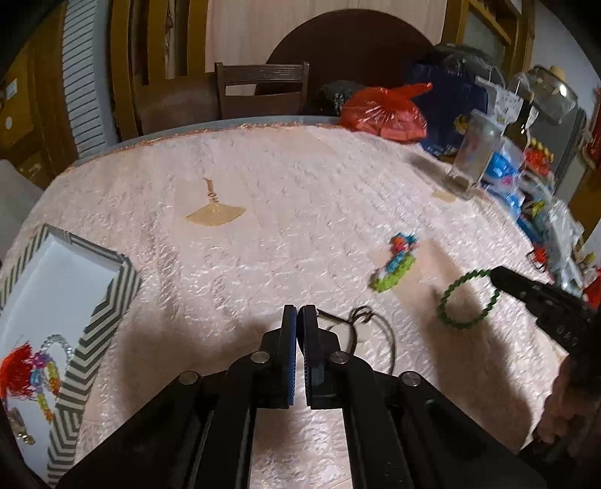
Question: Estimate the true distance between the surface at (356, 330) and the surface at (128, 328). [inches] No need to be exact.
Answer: Approximately 8 inches

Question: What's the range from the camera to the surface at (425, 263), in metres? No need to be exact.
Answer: Approximately 0.24 metres

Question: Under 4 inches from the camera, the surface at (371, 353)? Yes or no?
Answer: No

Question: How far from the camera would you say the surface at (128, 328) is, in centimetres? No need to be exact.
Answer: Approximately 15 centimetres

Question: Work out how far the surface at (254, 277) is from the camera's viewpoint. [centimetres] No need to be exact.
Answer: Approximately 21 centimetres

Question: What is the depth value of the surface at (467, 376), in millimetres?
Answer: Approximately 149 millimetres

